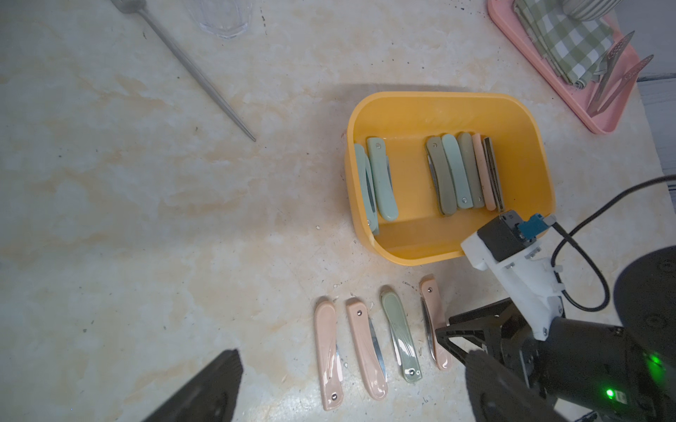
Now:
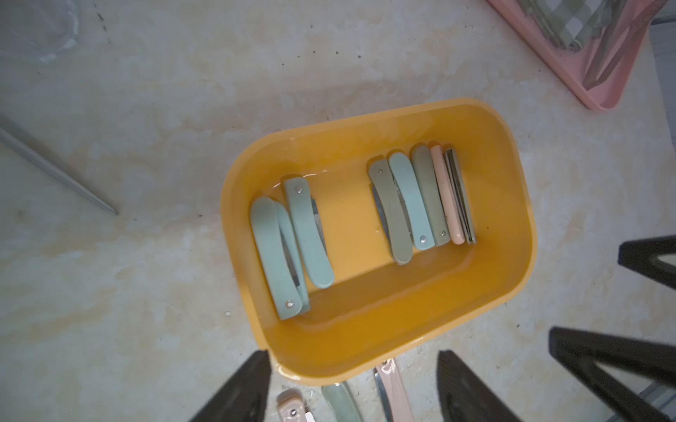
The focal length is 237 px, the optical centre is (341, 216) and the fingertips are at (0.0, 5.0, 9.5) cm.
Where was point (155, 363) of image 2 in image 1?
[264, 252]
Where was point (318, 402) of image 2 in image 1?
[376, 314]
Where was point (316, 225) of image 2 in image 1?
[388, 174]
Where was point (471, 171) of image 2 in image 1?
[503, 155]
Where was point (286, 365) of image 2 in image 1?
[377, 244]
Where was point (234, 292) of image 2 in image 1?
[324, 212]
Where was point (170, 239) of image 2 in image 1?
[286, 165]
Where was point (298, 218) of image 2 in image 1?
[376, 165]
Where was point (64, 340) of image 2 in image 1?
[208, 220]
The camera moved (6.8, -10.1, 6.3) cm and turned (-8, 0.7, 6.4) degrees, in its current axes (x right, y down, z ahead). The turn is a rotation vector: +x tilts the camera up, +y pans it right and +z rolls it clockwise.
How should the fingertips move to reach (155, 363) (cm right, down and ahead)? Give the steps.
Match in image 1: (264, 252)
Lens distortion: small
Corrected for the turn = (264, 252) rotated by (8, -0.7, -6.4) degrees = (264, 227)
Parallax in y = 227 - 363 = -136 px
Pixels from centre = 227 - 216 = 11 px
Depth = (focal length * move down - pixels from centre * move ahead) / parallax = (237 * (-10.1) - 11 * 6.3) / (-136) = (-2393.7 - 69.3) / (-136) = -2463 / (-136) = 18.1 cm
Right of the camera ~ -14.4 cm
Down from the camera ~ 10.5 cm
From the fingertips = (right, down, depth) - fingertips = (-14.4, 10.5, 18.1) - (0.0, 5.0, 9.5) = (-14.4, 5.5, 8.6) cm
If I closed now, would that point be between the fingertips? no
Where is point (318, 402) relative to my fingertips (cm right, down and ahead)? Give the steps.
Match in image 1: (376, 314)
Lens distortion: small
Corrected for the turn = (376, 314) rotated by (8, -0.7, -6.4) degrees = (380, 273)
Parallax in y = 273 - 402 = -129 px
Pixels from centre = 273 - 216 = 57 px
Depth = (focal length * move down - pixels from centre * move ahead) / parallax = (237 * (-10.1) - 57 * 6.3) / (-129) = (-2393.7 - 359.1) / (-129) = -2752.8 / (-129) = 21.3 cm
Right of the camera ~ -2.1 cm
Down from the camera ~ 15.7 cm
From the fingertips = (right, down, depth) - fingertips = (-2.1, 15.7, 21.3) - (0.0, 5.0, 9.5) = (-2.1, 10.7, 11.8) cm
If I closed now, would that point be between the fingertips? no
